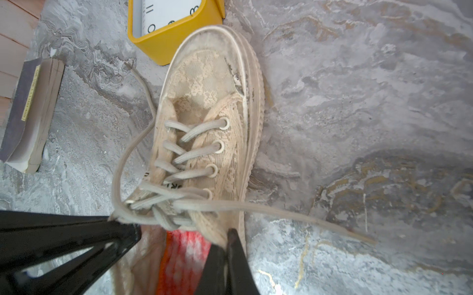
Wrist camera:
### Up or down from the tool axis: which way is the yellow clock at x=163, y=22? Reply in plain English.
For pointing at the yellow clock at x=163, y=22, the required vertical shift in gripper coordinates is up.

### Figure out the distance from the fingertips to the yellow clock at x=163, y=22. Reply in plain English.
The distance from the fingertips to the yellow clock at x=163, y=22 is 0.208m.

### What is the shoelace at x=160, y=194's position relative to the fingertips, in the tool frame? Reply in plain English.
In gripper coordinates, the offset from the fingertips to the shoelace at x=160, y=194 is 0.040m left, 0.020m up and 0.012m forward.

